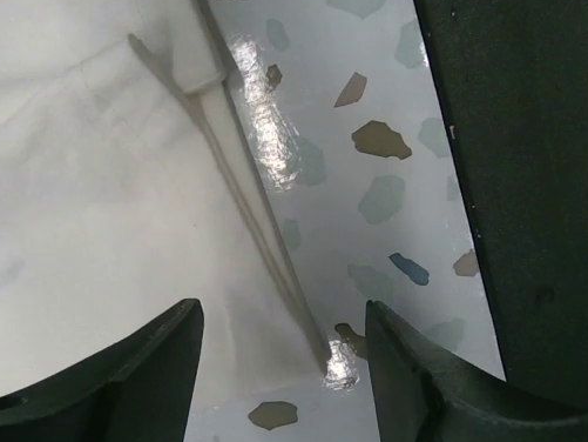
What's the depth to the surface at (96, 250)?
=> 0.185m
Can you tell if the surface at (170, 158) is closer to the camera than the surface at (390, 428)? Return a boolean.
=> false
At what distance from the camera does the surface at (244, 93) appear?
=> 0.164m
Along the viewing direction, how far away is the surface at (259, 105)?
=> 0.163m
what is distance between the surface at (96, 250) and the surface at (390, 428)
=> 0.134m
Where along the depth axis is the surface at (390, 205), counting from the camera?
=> 0.160m
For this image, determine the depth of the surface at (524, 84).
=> 0.143m
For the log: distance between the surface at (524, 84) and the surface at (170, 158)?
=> 0.124m
